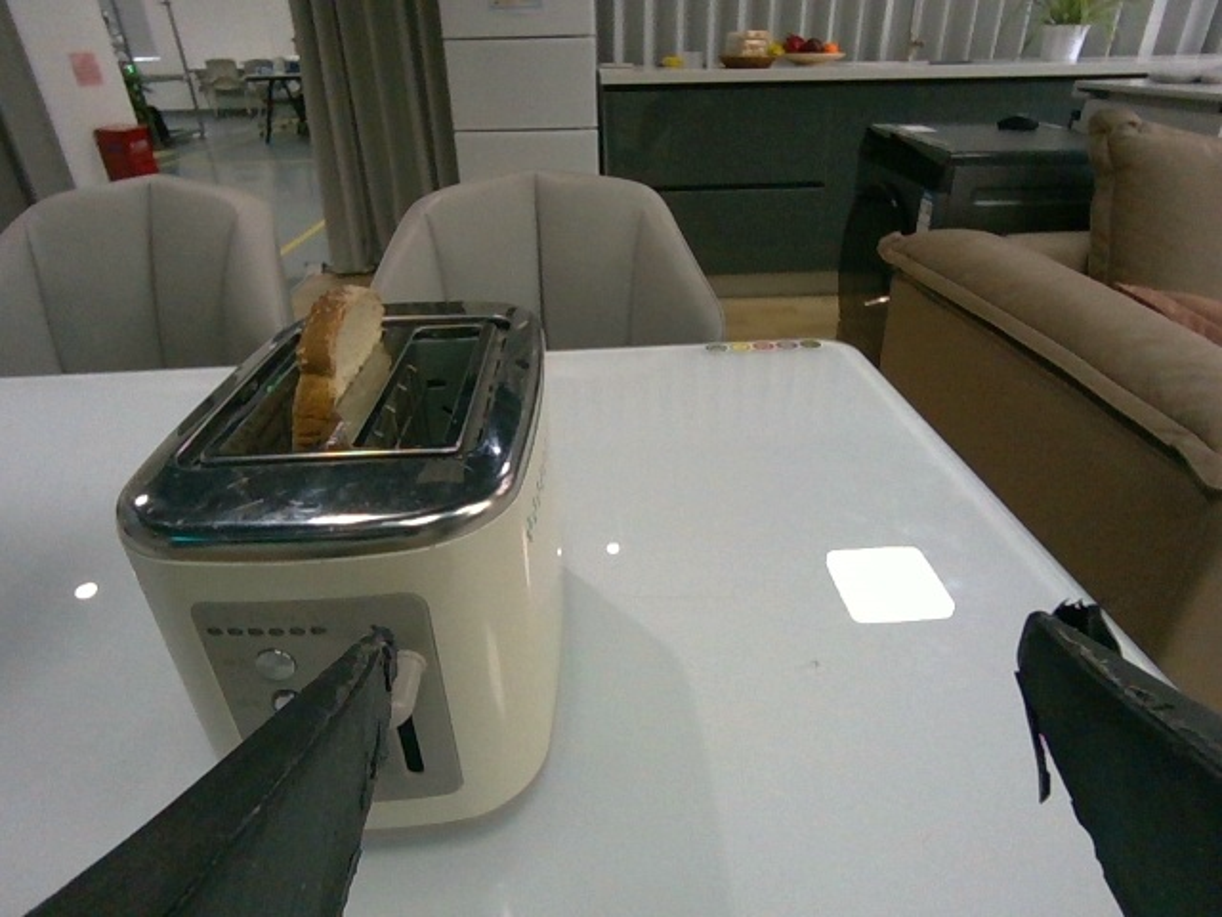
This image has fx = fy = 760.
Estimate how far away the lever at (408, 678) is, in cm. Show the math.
Real size ≈ 2.6 cm
Edges: (400, 726), (413, 653)
Apparent size = √((413 − 400)² + (726 − 653)²) = 74 px
Distance from the camera = focal length × real size ÷ apparent size = 760 × 2.6 ÷ 74 = 26.7 cm
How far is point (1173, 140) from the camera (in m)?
1.524
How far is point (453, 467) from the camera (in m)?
0.282
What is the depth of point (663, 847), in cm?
35.5
